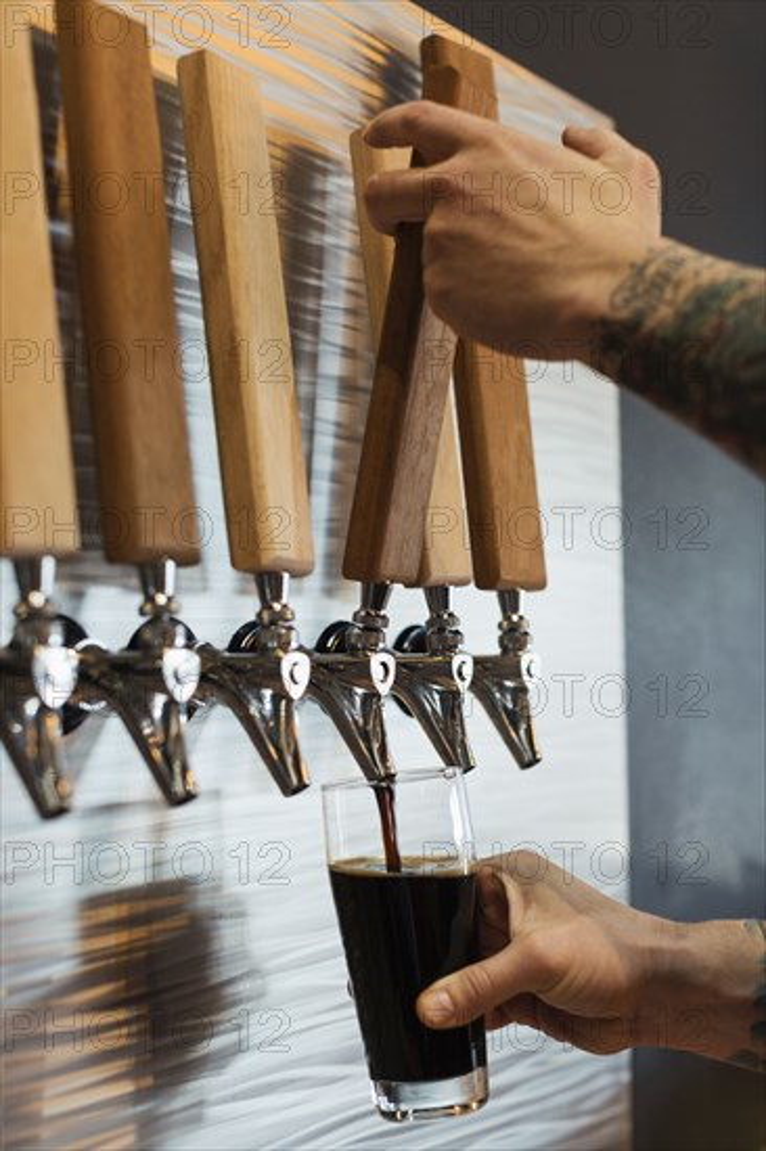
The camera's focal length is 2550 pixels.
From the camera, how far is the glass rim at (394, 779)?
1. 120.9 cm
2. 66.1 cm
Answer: 1.
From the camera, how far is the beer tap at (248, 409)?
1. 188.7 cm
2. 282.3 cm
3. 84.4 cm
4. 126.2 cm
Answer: 4.
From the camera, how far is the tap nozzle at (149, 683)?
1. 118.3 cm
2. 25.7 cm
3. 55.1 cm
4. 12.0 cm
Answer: 1.
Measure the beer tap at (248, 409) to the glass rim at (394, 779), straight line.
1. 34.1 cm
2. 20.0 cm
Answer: 2.
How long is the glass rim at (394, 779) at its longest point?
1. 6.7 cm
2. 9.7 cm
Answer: 1.
